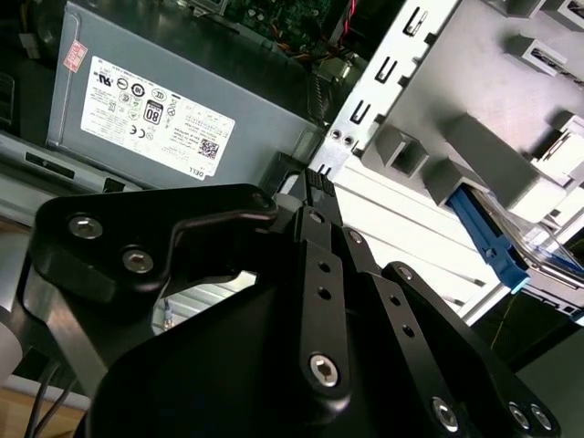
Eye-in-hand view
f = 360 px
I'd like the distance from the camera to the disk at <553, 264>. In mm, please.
It's about 272 mm away.

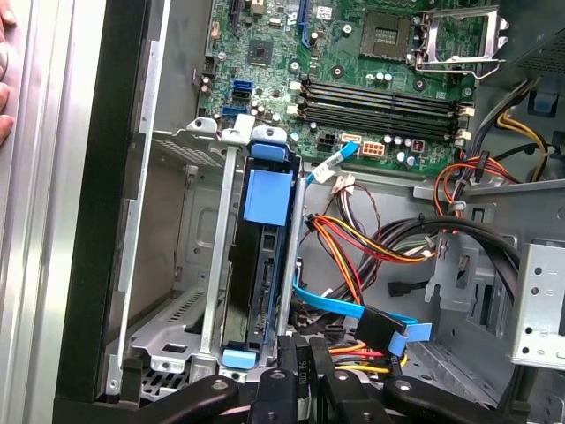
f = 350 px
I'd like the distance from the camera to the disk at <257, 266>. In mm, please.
It's about 181 mm away.

